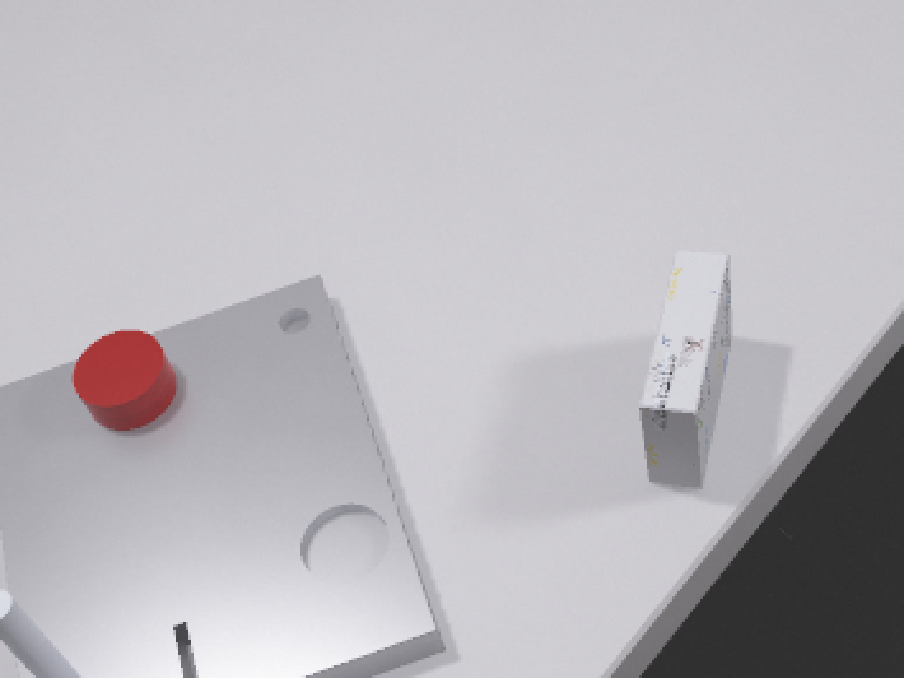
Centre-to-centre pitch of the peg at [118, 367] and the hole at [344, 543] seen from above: 12.7 cm
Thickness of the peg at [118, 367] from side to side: 4.0 cm
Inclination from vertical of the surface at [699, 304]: 90 degrees
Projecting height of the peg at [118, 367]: 1.8 cm
